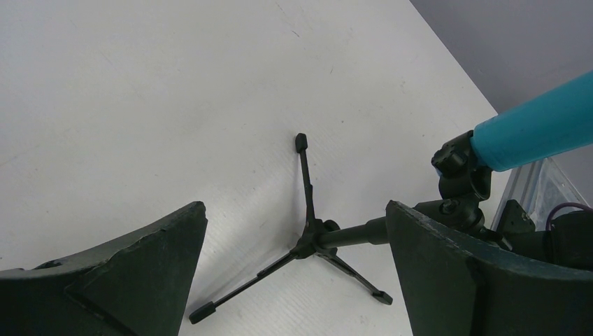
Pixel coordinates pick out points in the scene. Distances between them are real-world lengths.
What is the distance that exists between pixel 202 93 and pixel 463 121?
43.7 centimetres

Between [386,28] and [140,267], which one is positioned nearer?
[140,267]

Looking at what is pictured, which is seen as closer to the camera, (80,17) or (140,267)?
(140,267)

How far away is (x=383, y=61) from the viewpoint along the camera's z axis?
468 millimetres

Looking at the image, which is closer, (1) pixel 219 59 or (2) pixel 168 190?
(2) pixel 168 190

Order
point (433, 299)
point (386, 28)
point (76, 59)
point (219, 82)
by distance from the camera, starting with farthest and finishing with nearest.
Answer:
point (386, 28), point (219, 82), point (76, 59), point (433, 299)

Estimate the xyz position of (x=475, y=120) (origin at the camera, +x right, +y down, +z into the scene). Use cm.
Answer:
(31.3, -9.0, 54.1)

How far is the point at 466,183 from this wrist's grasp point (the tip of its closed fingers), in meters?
0.095

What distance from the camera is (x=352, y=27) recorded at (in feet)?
1.496

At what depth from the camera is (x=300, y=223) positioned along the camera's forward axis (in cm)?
32.4

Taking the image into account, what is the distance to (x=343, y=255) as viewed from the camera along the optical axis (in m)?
0.338

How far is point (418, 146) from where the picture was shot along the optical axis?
1.475ft

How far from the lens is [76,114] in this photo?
25.6cm

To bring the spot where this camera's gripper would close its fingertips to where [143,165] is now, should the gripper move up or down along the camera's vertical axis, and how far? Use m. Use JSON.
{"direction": "up", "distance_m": 0.023}

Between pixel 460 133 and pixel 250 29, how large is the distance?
375 millimetres

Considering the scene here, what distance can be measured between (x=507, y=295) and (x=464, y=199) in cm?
10.8

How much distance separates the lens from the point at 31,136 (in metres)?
0.237

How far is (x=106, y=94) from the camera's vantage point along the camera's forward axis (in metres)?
0.271

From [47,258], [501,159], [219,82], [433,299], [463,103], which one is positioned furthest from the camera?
[463,103]

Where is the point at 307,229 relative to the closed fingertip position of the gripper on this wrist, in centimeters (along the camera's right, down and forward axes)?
(0.8, 3.9, 15.2)

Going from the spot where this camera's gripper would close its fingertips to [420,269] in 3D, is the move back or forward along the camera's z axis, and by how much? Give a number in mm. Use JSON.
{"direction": "back", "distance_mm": 41}

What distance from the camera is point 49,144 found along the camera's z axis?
0.791 feet

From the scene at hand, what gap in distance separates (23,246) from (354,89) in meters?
0.381

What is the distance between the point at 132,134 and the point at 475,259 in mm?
282

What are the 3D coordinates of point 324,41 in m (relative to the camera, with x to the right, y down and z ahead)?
(0.033, -0.179, 0.420)

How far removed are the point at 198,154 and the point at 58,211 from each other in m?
0.119

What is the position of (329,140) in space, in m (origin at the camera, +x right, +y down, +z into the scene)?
(0.035, -0.038, 0.375)
